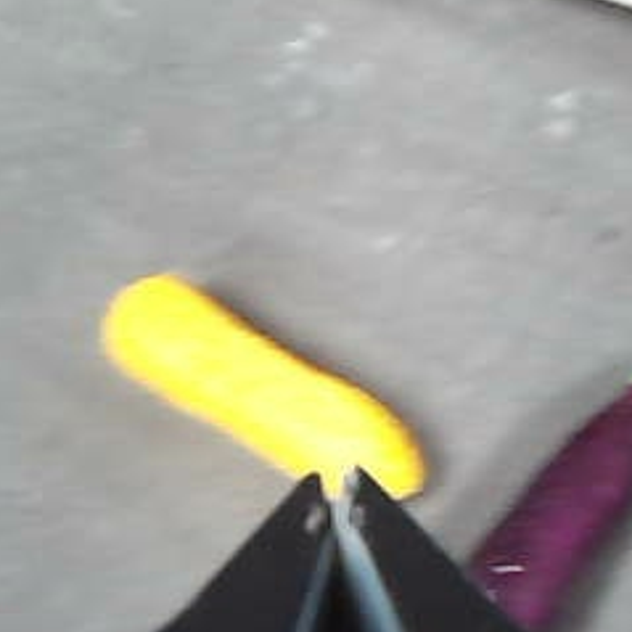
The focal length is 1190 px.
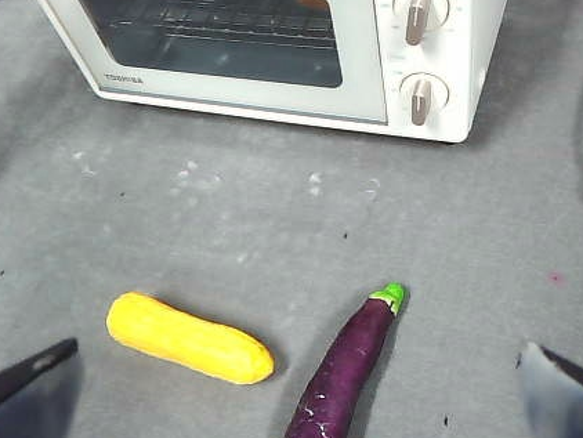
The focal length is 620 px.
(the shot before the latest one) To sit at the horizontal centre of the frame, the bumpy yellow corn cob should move right.
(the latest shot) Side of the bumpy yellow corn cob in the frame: left.
